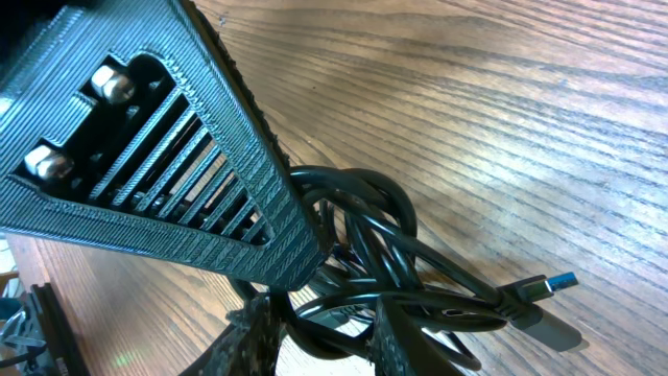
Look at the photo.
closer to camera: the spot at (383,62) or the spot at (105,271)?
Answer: the spot at (383,62)
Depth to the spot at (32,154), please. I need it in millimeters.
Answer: 66 millimeters
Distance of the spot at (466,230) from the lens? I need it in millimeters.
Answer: 196 millimeters
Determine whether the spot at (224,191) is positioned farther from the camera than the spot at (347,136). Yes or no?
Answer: no
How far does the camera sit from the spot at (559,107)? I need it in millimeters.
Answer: 179 millimeters
